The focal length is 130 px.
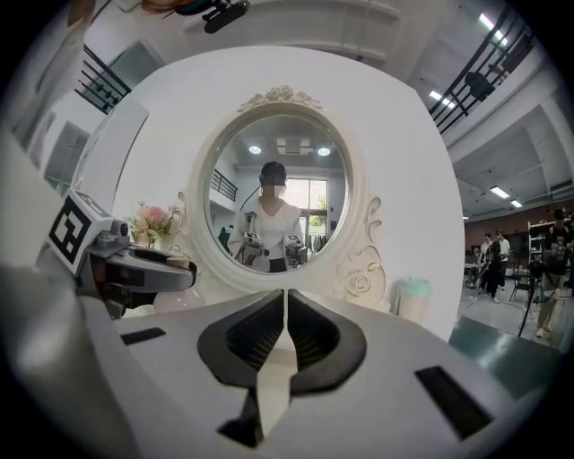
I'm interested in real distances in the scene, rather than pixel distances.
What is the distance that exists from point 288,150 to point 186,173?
352 millimetres

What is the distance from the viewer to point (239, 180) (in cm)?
40.0

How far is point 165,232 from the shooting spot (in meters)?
0.352

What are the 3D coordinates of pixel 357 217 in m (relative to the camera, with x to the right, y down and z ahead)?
(0.173, -0.023, 0.314)

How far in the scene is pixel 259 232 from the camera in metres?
0.376

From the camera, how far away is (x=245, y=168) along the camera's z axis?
405 millimetres

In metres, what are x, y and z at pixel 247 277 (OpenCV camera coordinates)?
(-0.104, 0.134, 0.338)

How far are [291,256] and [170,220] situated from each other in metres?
0.398

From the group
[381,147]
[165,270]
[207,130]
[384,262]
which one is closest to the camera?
[165,270]

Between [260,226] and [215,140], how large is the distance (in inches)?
13.02

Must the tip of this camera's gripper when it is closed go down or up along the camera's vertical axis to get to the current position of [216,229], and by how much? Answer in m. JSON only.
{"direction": "up", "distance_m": 0.044}

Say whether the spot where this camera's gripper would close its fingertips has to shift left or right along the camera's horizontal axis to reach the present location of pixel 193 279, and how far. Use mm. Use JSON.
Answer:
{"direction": "left", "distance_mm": 110}

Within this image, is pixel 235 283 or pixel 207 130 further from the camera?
pixel 207 130

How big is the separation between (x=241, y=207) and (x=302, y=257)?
0.228 metres

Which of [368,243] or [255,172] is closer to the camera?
[368,243]

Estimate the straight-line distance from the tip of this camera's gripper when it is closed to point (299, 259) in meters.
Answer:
0.257

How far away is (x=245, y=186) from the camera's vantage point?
0.397 metres

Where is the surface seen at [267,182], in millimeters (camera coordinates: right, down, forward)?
(-60, -134, 397)

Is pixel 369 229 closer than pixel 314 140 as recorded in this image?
Yes

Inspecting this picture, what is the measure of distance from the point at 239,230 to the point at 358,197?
33.5 centimetres

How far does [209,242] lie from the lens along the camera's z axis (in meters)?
0.350

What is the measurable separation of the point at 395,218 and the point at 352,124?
323 millimetres

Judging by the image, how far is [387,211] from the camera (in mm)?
318

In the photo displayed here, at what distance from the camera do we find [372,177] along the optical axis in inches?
12.89

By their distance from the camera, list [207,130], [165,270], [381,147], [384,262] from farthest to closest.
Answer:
[207,130], [381,147], [384,262], [165,270]

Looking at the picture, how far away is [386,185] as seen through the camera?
0.327 meters

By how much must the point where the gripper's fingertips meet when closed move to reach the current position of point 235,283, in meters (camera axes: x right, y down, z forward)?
(-0.130, 0.097, 0.222)
